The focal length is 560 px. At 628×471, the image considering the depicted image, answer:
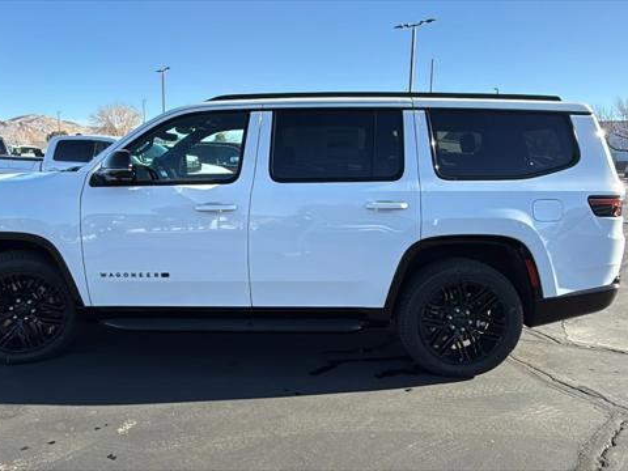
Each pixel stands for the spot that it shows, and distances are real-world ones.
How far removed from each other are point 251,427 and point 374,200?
1.76m

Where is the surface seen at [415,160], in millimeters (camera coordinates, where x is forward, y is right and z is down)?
(4179, 738, -551)

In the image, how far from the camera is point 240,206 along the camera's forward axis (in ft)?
13.2

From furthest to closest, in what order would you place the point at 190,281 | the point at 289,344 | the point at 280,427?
the point at 289,344
the point at 190,281
the point at 280,427

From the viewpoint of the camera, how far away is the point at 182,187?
13.3 ft

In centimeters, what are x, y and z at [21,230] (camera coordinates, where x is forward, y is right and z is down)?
(399, -214, -3)

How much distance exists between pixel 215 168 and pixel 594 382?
330 cm

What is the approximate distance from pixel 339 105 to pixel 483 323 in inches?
77.8

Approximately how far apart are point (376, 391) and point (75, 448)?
80.3 inches

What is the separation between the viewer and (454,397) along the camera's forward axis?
404 centimetres

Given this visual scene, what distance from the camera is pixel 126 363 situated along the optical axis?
4.44 m

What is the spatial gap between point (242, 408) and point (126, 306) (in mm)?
1213

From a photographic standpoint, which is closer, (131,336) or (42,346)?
(42,346)

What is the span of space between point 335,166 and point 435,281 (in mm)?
1120

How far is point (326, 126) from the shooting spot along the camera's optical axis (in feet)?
13.9

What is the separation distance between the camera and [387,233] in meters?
4.09

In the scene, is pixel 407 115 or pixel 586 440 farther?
pixel 407 115

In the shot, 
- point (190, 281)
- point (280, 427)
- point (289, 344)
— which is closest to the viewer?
point (280, 427)

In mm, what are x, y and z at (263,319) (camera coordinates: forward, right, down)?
(4226, -381, 636)

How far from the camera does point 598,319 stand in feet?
20.5

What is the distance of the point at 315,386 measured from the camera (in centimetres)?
411

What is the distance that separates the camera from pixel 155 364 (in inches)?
175
